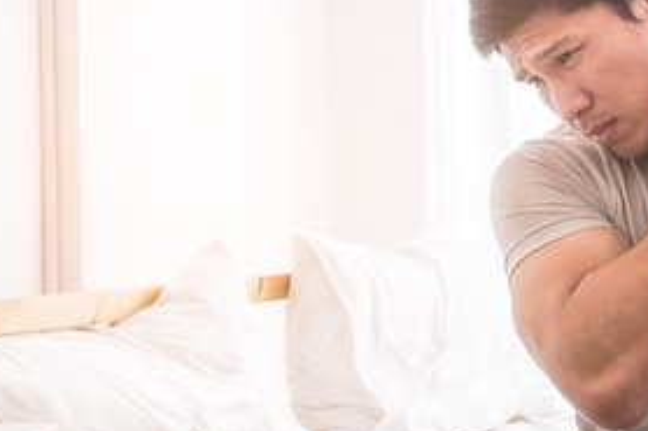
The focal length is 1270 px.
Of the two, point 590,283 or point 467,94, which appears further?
point 467,94

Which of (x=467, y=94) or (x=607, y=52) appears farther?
(x=467, y=94)

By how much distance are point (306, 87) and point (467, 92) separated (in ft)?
1.53

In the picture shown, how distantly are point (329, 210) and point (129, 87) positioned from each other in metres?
1.37

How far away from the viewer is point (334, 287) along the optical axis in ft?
7.88

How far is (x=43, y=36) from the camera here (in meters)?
2.31

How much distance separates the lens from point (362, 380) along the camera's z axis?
90.6 inches

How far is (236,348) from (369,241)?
1.83 metres

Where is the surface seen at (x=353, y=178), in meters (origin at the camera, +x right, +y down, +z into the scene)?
(0.09, -0.11, 3.79)

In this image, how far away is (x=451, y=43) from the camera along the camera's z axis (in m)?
3.64

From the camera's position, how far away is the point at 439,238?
2806 mm

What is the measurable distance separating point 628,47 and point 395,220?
2.36 metres

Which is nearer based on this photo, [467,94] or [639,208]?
[639,208]

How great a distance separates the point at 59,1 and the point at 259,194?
1.08 metres

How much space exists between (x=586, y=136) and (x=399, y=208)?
7.55 feet

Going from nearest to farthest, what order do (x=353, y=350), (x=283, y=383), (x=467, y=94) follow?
(x=353, y=350) → (x=283, y=383) → (x=467, y=94)

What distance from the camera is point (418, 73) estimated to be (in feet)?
12.2

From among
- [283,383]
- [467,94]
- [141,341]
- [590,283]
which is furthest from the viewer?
[467,94]

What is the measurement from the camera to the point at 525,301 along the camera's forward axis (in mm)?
1342

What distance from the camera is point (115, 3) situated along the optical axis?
2451 mm

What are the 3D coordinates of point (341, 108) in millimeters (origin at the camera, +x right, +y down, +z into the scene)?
(52, -324, 3814)

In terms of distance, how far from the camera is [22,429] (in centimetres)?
137

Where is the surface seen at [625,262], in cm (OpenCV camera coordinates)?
(30, 5, 126)
